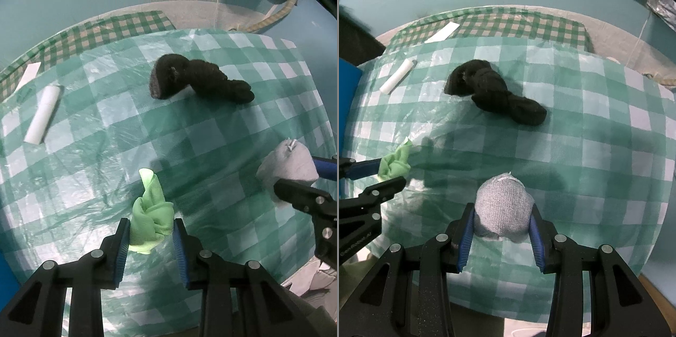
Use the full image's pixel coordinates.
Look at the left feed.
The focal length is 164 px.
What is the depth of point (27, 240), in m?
0.152
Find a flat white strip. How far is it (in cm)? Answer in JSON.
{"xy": [28, 73], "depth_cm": 47.0}
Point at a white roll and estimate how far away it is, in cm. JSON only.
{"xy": [44, 118], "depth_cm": 14.1}
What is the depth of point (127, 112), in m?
0.150
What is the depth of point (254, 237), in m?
0.151
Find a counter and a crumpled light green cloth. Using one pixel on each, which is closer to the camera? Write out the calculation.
Counter: at (204, 139), depth ≈ 15.1 cm
Crumpled light green cloth: at (151, 216), depth ≈ 11.1 cm
Compare the depths: 11.1 < 15.1
Answer: crumpled light green cloth
